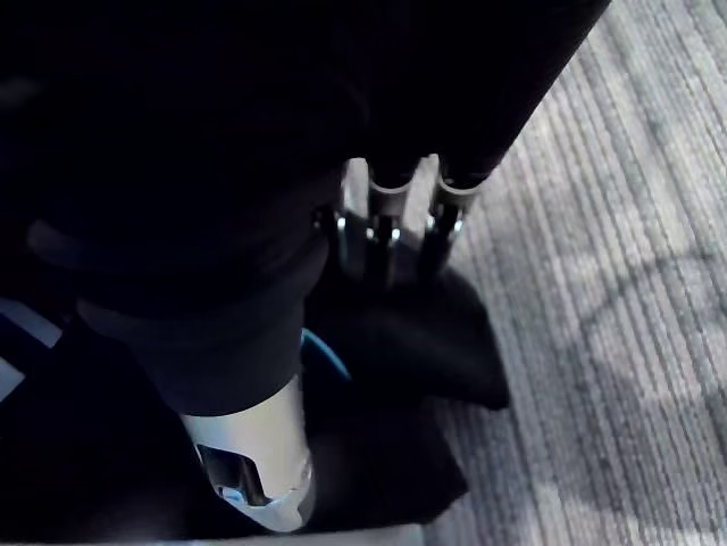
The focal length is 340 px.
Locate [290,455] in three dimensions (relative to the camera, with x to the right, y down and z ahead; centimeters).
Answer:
(-1.9, 5.0, 10.3)

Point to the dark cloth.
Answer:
(443, 340)

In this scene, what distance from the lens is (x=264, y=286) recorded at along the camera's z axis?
0.233 ft

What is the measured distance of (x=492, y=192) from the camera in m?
0.276

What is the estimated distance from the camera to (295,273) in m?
0.074

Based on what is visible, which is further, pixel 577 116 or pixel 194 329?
pixel 577 116

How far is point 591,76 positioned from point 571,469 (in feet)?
0.936

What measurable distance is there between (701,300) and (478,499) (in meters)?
0.201

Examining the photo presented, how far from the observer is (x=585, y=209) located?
24.8 cm

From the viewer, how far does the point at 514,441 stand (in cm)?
25.0

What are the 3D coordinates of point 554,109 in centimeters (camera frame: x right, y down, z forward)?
(15.6, -13.9, 26.4)

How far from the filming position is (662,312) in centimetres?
22.2

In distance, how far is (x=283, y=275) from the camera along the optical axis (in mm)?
72

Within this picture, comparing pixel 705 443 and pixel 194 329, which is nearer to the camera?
pixel 194 329

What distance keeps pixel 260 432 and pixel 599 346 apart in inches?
9.47

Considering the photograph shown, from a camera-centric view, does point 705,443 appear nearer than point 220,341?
No

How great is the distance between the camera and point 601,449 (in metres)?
0.227

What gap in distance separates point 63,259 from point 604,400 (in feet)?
0.950
